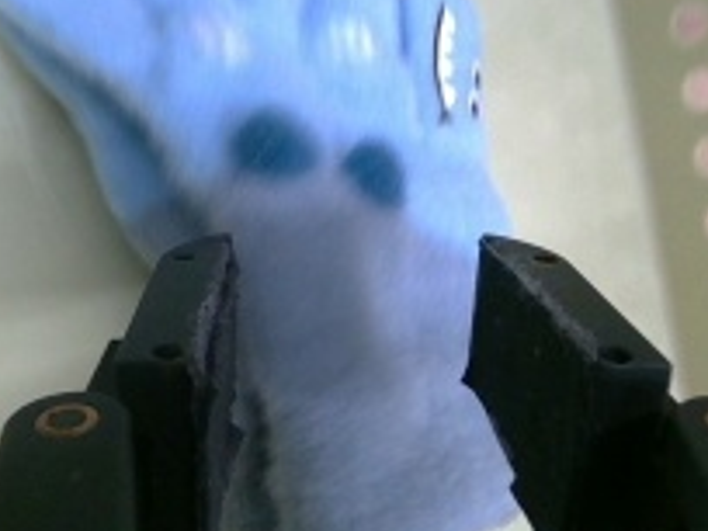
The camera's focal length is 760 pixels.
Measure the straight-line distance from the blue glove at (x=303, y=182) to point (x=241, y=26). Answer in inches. 1.1
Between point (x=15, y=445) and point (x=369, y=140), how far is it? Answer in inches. 2.9
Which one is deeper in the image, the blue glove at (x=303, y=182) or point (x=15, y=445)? blue glove at (x=303, y=182)
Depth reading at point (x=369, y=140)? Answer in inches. 4.6
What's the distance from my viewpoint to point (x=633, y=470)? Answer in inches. 3.0
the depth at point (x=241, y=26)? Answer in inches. 4.5
